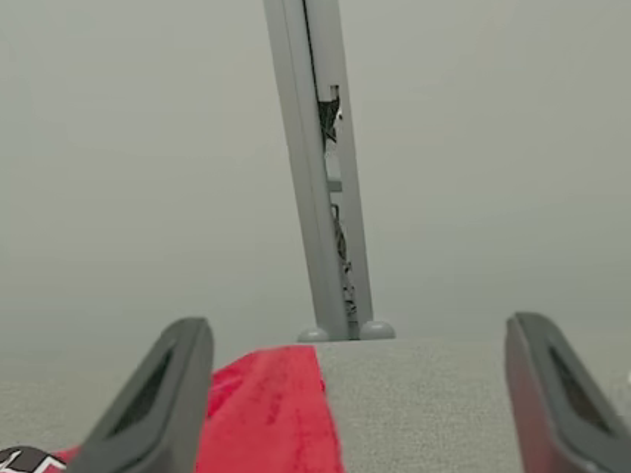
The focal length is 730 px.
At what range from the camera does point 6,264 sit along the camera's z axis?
0.823 meters

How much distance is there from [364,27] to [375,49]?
0.075 feet

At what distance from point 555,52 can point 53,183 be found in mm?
529

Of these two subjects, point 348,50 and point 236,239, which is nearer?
point 348,50

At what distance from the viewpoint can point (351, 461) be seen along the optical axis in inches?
13.74

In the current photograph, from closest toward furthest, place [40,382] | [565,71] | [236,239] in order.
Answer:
[40,382] → [565,71] → [236,239]

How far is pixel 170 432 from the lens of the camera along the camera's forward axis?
0.082 m

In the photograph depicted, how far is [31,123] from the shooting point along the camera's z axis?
769 millimetres

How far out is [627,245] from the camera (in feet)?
2.407

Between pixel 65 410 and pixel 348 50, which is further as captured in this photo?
pixel 348 50

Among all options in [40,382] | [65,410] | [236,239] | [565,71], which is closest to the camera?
[65,410]

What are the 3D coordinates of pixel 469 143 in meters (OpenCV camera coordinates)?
(0.156, -0.092, 0.728)

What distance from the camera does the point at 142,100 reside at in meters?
0.750

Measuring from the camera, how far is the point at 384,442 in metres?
0.362

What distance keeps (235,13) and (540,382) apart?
675mm

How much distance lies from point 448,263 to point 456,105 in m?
0.168

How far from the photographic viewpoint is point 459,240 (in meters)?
0.763

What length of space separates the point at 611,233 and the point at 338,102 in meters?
0.310

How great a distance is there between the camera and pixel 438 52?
2.311 ft

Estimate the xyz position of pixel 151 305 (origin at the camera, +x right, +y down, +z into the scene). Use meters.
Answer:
(-0.184, 0.080, 0.821)

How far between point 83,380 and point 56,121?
1.210ft

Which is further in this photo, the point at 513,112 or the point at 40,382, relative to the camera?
the point at 513,112

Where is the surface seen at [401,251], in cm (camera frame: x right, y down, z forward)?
(9.4, 1.7, 77.7)
